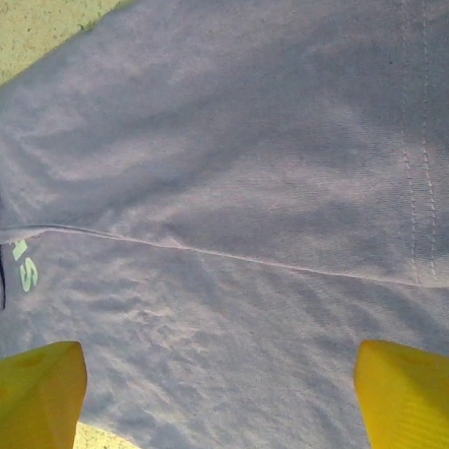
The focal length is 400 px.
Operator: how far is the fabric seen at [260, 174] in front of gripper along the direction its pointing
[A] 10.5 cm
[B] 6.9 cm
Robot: [A]
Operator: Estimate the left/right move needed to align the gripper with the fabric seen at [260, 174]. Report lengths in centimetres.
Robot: Right by 2.0 cm.
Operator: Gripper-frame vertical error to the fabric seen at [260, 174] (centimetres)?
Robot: Up by 0.7 cm.
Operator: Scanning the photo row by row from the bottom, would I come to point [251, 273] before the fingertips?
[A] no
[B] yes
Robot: [A]
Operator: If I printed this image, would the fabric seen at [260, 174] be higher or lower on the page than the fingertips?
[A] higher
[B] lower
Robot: [A]
